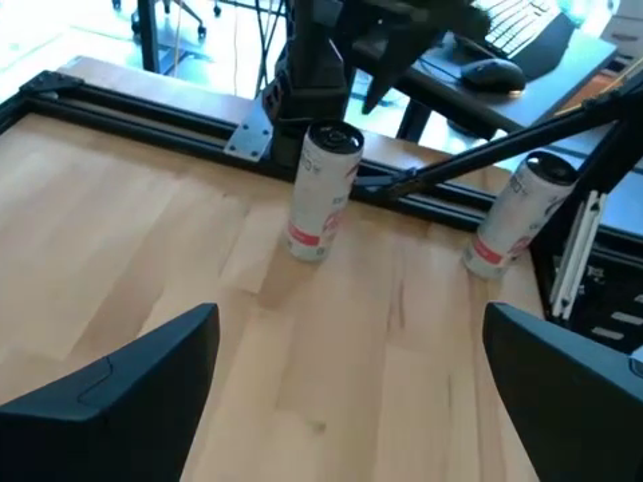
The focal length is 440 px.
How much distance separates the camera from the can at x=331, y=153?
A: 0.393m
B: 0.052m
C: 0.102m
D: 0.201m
A
